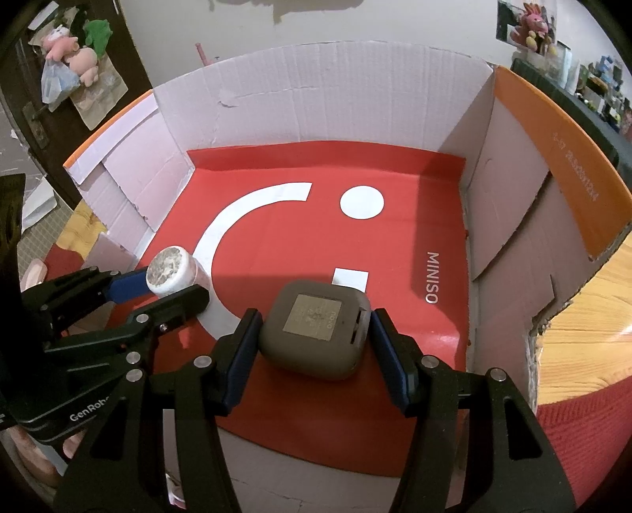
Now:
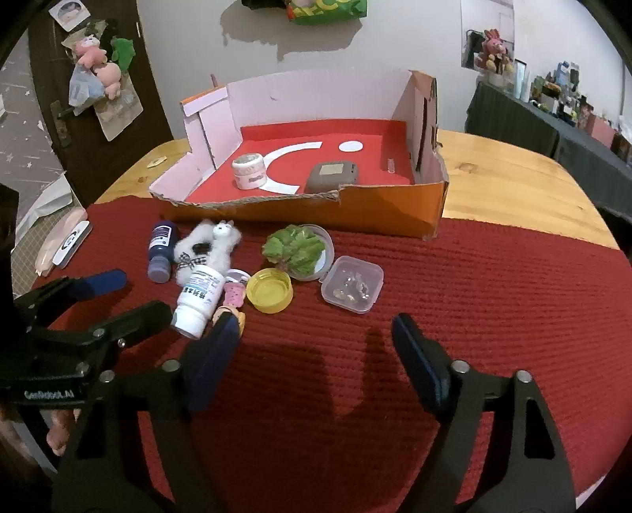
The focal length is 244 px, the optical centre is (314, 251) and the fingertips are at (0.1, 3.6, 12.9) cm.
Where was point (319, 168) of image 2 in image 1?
[289, 304]
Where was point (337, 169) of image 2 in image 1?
[322, 324]
